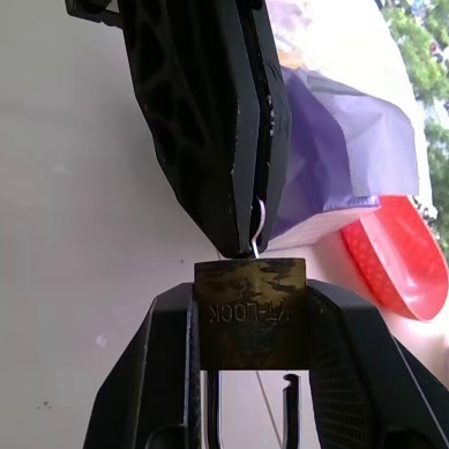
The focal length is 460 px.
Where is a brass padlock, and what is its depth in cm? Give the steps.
Pixel: (249, 300)
Endpoints: (250, 260), (250, 368)
Apparent size = 368 - 260 = 108 px
Actual size ≈ 2.2 cm
Depth = focal length × actual size / apparent size = 460 × 2.2 / 108 = 9.4 cm
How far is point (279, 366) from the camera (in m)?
0.090
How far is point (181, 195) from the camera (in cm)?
10.4
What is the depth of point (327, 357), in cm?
7.7
